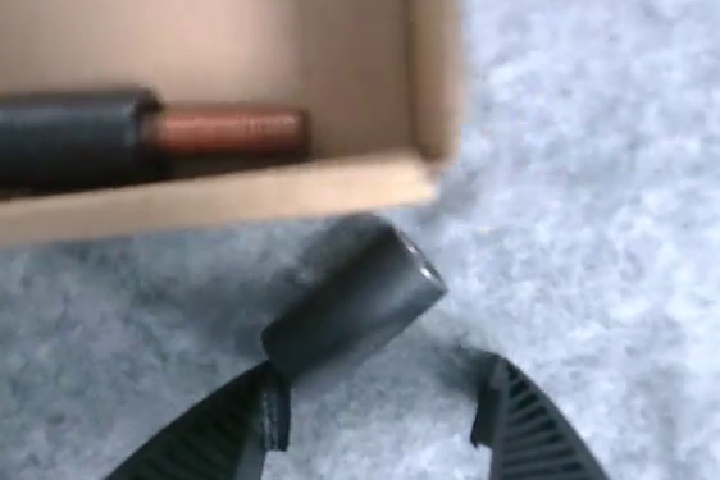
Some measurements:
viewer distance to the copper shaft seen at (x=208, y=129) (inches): 4.1
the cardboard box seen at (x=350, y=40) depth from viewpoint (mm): 110
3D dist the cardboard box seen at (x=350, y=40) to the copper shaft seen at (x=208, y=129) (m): 0.032
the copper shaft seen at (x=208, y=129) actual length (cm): 3.0
